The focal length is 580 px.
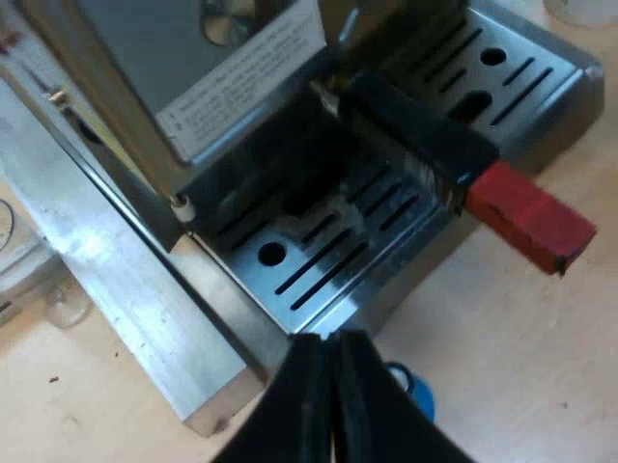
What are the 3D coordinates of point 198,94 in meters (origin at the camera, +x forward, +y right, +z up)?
(0.187, -0.038, 0.048)

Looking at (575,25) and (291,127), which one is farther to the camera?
(575,25)

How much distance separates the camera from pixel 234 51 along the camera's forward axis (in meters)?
0.186

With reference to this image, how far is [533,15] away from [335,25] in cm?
38.2

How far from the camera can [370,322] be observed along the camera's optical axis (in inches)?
15.17

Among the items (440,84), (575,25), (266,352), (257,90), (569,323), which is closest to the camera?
(257,90)

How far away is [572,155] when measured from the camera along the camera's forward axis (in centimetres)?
45.1

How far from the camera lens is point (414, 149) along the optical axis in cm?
24.1

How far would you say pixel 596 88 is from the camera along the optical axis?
16.56 inches

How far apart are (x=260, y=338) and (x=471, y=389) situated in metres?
0.143

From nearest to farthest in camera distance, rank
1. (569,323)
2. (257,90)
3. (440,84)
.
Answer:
(257,90) < (569,323) < (440,84)

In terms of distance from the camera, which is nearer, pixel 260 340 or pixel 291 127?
pixel 260 340

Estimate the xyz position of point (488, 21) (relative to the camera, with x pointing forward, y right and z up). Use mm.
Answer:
(454, 132, 173)

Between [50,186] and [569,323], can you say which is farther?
[50,186]

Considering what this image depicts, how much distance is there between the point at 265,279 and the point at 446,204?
165 mm

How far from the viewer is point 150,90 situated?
17.3cm

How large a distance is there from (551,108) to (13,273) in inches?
14.72

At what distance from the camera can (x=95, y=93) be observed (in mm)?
164

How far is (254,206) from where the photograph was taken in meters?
0.407

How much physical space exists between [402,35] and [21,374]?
382 mm

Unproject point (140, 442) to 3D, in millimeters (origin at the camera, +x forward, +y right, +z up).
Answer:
(402, -120, -134)

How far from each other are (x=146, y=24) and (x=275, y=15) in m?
0.047

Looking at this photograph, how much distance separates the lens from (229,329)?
0.378 metres
